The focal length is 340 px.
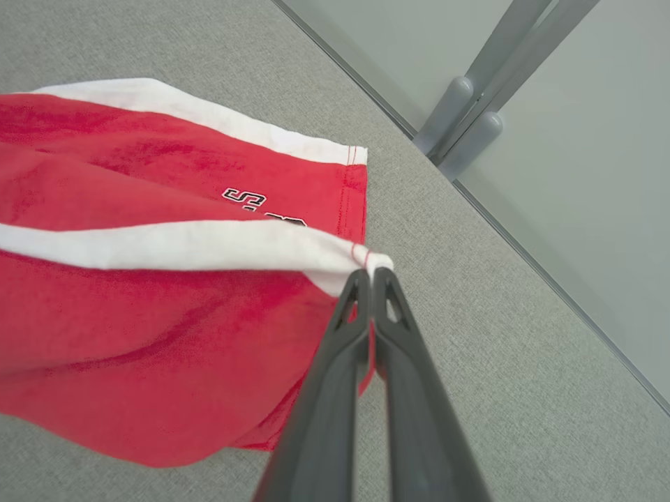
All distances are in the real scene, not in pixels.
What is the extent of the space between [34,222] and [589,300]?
2.346 ft

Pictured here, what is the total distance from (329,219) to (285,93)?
0.395 ft

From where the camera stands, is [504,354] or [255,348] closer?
[255,348]

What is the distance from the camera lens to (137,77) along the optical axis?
0.861 feet

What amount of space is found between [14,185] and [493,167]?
559 millimetres

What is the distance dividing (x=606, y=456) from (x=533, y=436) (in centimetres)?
7.7

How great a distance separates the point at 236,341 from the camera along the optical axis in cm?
21.1

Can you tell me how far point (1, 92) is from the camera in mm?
236

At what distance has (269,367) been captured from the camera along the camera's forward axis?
20.7 centimetres

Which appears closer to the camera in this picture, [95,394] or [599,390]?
[95,394]

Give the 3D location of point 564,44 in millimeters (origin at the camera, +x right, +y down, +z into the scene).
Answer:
(258, -232, 361)

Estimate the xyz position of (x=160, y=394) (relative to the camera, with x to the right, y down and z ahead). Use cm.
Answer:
(-9.7, 8.0, 19.8)

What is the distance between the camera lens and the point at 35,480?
0.596 feet

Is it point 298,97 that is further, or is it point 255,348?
point 298,97

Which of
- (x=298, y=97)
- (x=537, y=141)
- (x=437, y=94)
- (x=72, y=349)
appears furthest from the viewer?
(x=437, y=94)

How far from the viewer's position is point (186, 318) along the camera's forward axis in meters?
0.205

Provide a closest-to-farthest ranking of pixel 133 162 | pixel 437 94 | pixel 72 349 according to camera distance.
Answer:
pixel 72 349 < pixel 133 162 < pixel 437 94

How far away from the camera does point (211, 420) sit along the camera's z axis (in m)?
0.201

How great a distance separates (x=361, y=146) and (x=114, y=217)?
19.1 centimetres

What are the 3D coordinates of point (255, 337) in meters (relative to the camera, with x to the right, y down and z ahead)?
(-0.047, 0.052, 0.210)

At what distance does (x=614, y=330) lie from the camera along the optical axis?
563mm

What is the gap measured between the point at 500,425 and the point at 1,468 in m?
0.302

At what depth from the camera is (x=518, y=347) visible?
0.880ft
